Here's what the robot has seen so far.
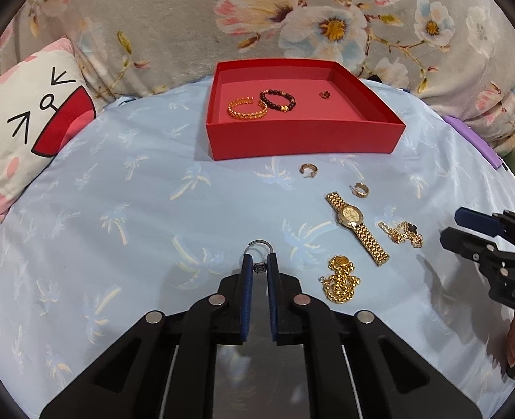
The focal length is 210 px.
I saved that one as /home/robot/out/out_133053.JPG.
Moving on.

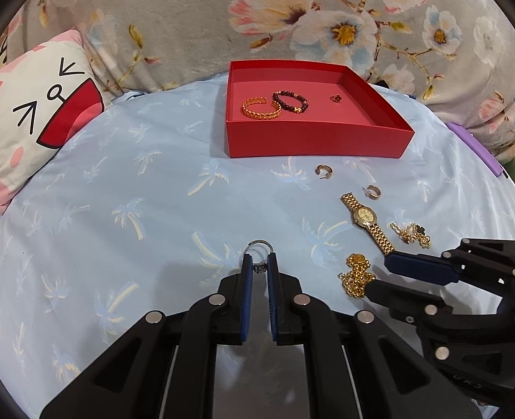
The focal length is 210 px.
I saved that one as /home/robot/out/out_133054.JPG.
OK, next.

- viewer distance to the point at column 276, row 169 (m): 0.213
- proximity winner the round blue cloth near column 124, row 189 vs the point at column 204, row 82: round blue cloth near column 124, row 189
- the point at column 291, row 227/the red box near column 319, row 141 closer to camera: point at column 291, row 227
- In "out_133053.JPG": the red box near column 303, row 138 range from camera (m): 0.208
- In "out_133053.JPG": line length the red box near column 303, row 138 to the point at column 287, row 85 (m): 0.211
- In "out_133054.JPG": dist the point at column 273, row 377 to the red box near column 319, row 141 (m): 0.220
